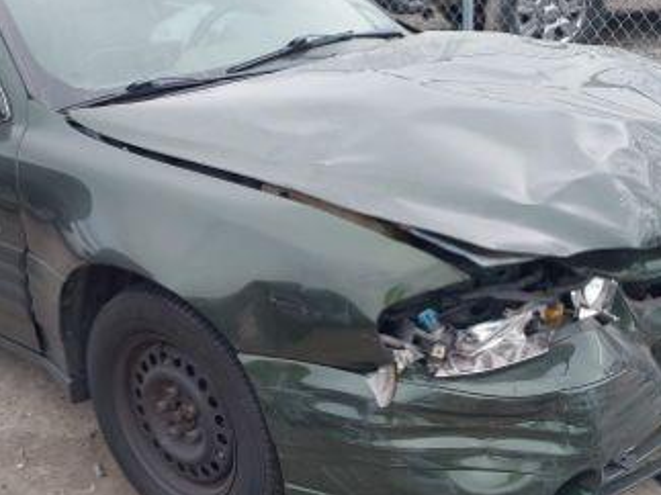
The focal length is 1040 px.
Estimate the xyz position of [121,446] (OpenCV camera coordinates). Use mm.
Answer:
(-598, 572, 2938)

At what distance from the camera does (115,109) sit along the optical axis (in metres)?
2.86

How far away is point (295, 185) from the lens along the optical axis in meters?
2.42

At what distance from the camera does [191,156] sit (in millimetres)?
2590

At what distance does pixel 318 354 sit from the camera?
234 centimetres

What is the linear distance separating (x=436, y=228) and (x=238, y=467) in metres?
0.82

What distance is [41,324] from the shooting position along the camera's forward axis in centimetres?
303

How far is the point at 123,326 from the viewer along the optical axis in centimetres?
272

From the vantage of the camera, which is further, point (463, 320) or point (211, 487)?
point (211, 487)

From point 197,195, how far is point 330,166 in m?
0.34

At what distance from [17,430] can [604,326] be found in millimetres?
1996

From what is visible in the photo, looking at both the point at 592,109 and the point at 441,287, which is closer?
the point at 441,287

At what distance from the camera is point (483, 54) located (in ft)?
10.7

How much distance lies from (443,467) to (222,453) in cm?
64

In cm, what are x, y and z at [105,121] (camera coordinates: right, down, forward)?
(-61, -34, 280)

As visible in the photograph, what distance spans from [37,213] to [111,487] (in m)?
0.86

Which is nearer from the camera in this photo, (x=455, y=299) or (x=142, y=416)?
(x=455, y=299)

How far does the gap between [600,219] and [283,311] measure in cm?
73

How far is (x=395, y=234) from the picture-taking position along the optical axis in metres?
2.31

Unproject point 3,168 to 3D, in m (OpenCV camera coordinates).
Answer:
(-0.94, -0.23, 2.94)

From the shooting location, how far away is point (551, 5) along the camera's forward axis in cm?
716
